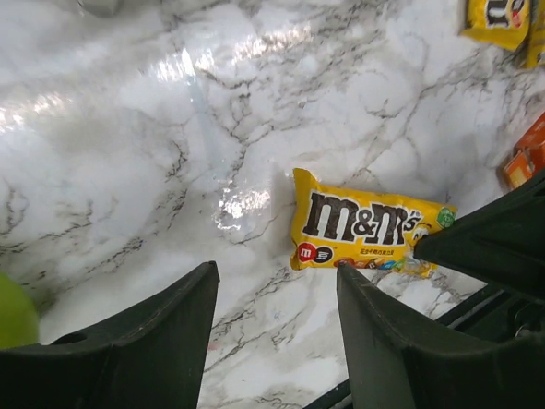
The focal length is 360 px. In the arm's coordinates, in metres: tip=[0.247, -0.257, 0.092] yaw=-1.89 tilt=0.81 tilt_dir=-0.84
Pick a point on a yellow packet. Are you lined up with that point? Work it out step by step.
Yellow packet: pixel (359, 228)
Spot straight below the gripper: (220, 235)
Error right in the picture ≈ 0.076 m
Error up in the picture ≈ 0.003 m
Picture right, in the arm's axes = (cos(yaw), sin(yaw)) = (cos(-1.89), sin(-1.89)) = (-0.314, -0.949)
Picture up, in the arm's axes = (-sin(yaw), cos(yaw)) = (0.949, -0.314)
Move = error right × picture right + error up × picture up = 0.076 × (-0.314, -0.949) + 0.003 × (0.949, -0.314) = (-0.021, -0.073) m
New position = tip + move = (0.247, -0.257) + (-0.021, -0.073) = (0.226, -0.330) m
Length of the move = √((-0.021)² + (-0.073)²) = 0.076 m
Lined up (within 0.02 m)? 0.076 ≥ 0.02, so no
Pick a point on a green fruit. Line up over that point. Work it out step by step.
Green fruit: pixel (15, 314)
Spot straight below the gripper: (220, 235)
Error right in the picture ≈ -0.098 m
Error up in the picture ≈ -0.017 m
Picture right, in the arm's axes = (cos(yaw), sin(yaw)) = (cos(-1.89), sin(-1.89)) = (-0.314, -0.949)
Picture up, in the arm's axes = (-sin(yaw), cos(yaw)) = (0.949, -0.314)
Move = error right × picture right + error up × picture up = -0.098 × (-0.314, -0.949) + (-0.017) × (0.949, -0.314) = (0.015, 0.098) m
New position = tip + move = (0.247, -0.257) + (0.015, 0.098) = (0.262, -0.159) m
Length of the move = √(0.015² + 0.098²) = 0.099 m
Lined up to begin with (within 0.02 m)? 0.099 ≥ 0.02, so no
